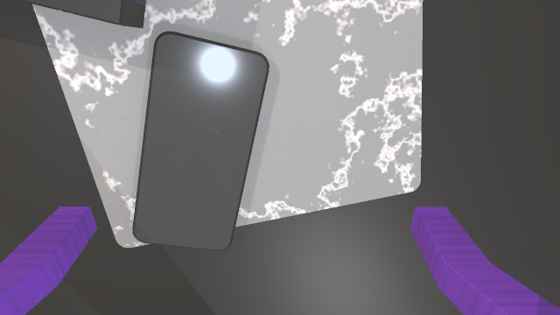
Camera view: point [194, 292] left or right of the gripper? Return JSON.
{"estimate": "left"}
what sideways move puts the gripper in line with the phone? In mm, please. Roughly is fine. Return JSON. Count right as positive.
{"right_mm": -51}
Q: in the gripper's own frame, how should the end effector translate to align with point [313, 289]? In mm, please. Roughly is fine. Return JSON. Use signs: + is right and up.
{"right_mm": 39, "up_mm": -190}
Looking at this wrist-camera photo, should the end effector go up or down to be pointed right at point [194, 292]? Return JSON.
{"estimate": "down"}
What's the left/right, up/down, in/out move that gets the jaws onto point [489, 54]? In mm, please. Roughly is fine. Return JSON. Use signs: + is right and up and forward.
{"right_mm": 171, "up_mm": 9, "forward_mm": 186}
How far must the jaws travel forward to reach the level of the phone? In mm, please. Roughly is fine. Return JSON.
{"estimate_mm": 129}
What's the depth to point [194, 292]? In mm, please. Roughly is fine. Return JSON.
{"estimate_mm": 296}
